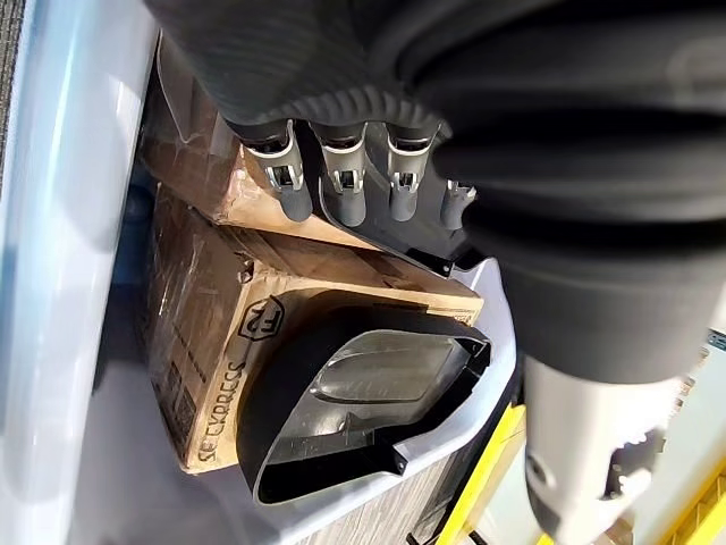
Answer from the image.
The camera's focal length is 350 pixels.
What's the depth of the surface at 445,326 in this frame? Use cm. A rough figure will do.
34 centimetres
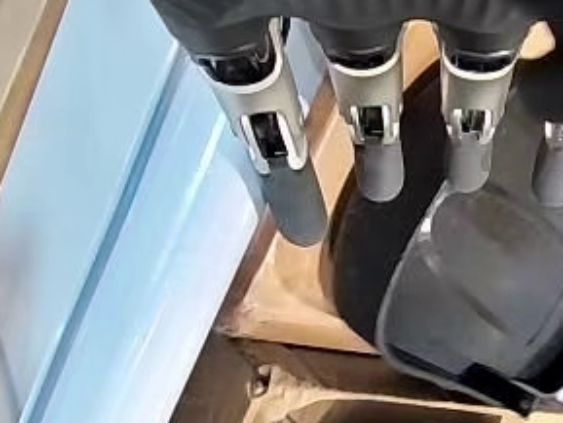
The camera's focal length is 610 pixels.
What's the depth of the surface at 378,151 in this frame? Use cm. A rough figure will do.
17 centimetres
